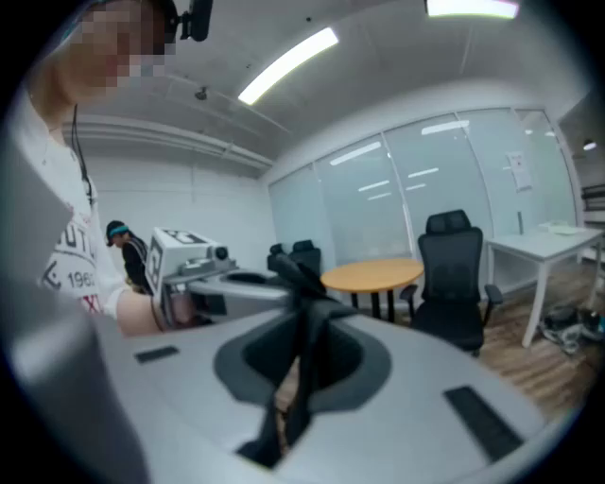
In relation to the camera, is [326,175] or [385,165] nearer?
[385,165]

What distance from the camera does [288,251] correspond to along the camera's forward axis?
243.0 cm

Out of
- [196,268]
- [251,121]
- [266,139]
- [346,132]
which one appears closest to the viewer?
[196,268]

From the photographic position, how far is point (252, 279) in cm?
16.5

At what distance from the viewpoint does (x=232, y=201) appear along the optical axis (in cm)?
217.7

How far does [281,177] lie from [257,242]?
3.998 feet

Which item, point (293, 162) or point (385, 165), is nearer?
point (385, 165)

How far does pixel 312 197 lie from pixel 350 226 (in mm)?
722

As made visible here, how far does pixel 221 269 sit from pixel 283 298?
0.361 feet

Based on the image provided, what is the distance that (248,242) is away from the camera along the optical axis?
2268 millimetres

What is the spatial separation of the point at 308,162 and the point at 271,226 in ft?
4.294

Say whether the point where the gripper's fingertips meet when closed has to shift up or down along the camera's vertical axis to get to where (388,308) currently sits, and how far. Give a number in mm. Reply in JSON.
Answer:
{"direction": "down", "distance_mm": 716}

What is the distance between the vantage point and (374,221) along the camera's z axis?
64.04 inches

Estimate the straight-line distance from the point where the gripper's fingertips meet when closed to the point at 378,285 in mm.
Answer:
961

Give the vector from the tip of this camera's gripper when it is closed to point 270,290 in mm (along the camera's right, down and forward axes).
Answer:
(-20, -12, 3)

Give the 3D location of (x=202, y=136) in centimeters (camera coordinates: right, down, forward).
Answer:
(-134.3, -136.3, 140.3)

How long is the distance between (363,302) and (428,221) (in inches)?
51.29

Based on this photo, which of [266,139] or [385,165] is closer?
[385,165]

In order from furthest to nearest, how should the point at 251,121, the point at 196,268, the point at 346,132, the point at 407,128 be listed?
the point at 251,121, the point at 346,132, the point at 407,128, the point at 196,268

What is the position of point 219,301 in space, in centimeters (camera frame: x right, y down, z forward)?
(-7.3, 5.4, 10.8)

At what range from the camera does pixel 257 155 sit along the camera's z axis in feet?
6.942

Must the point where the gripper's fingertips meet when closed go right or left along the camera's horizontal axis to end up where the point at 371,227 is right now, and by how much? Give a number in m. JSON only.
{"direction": "right", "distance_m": 0.836}

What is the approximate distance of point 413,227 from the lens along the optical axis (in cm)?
138.9

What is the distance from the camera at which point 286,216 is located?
7.859 feet

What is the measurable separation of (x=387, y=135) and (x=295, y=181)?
1.484 meters

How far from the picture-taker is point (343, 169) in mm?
1774

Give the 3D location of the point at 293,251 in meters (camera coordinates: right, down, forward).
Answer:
(-0.166, 0.190, 2.172)
